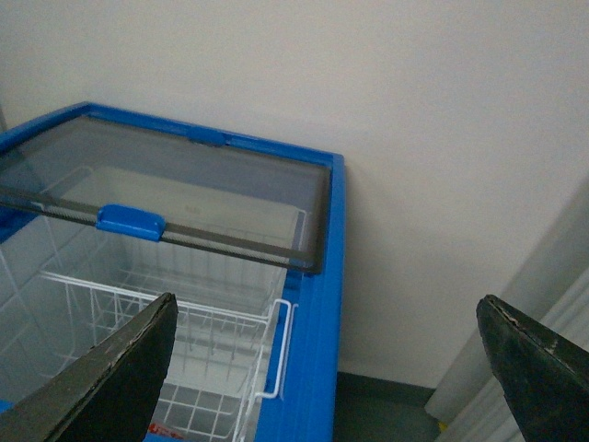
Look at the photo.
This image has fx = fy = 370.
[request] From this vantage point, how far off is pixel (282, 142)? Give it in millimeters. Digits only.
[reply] 716
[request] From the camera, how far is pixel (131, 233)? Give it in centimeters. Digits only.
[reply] 45.6
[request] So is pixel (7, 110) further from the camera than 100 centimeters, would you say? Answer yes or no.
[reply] no
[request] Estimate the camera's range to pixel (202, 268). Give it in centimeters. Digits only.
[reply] 80.2
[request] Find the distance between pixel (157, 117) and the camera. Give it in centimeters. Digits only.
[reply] 70.6
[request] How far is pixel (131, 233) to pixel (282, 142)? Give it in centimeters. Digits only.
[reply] 36.0
